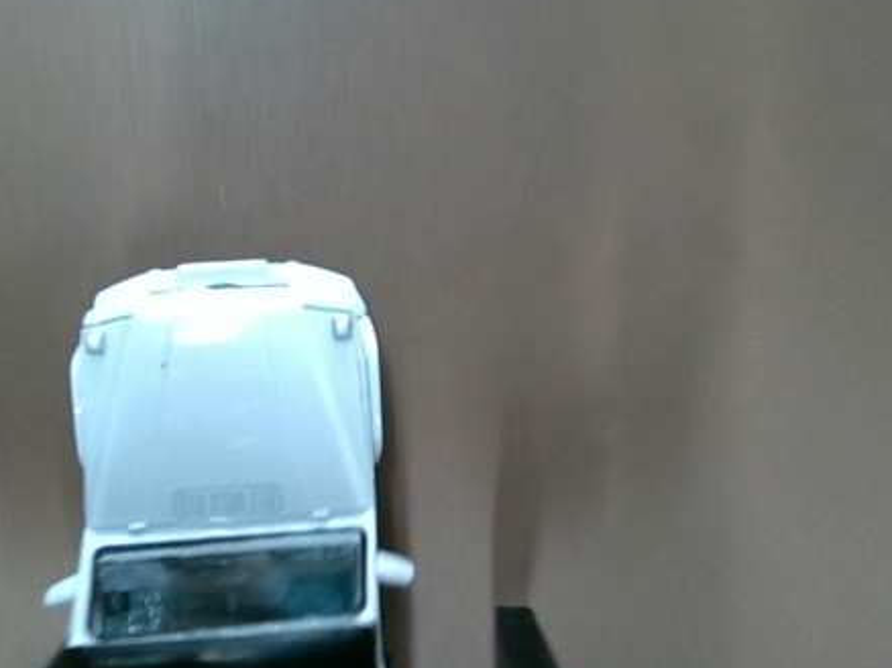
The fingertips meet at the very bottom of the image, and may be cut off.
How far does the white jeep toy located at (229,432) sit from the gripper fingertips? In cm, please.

5.9 centimeters

